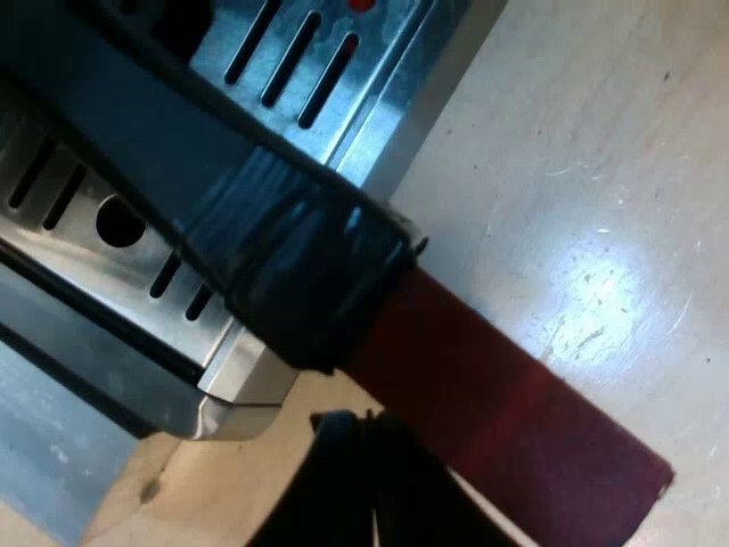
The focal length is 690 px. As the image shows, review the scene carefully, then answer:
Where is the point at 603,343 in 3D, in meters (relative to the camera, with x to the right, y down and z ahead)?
(0.093, 0.021, 0.281)

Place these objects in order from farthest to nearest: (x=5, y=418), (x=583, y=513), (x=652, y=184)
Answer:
(x=652, y=184), (x=5, y=418), (x=583, y=513)

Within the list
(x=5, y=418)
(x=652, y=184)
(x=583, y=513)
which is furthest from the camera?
(x=652, y=184)

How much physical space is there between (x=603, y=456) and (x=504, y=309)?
0.640ft

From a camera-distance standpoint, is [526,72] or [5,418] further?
[526,72]

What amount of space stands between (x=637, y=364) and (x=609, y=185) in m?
0.073

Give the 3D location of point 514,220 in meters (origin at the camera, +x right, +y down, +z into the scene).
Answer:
(0.058, -0.029, 0.287)

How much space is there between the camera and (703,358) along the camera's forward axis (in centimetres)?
27.6

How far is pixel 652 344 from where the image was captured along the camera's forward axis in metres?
0.279

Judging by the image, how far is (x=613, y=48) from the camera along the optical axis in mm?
282

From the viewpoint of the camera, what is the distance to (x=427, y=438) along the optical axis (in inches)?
3.93

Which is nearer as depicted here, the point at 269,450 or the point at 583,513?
the point at 583,513

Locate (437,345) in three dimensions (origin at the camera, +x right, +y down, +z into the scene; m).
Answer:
(0.009, 0.008, 0.098)

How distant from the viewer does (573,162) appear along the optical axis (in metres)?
0.284

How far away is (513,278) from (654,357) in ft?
0.209

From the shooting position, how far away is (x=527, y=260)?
286 millimetres

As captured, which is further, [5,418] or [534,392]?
[5,418]

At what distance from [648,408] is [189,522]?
199 millimetres

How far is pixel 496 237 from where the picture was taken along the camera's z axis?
0.944ft

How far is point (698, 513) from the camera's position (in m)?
0.275

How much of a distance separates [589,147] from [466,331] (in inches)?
8.30

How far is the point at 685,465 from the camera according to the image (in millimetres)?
276

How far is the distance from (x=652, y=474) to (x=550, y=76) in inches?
8.93
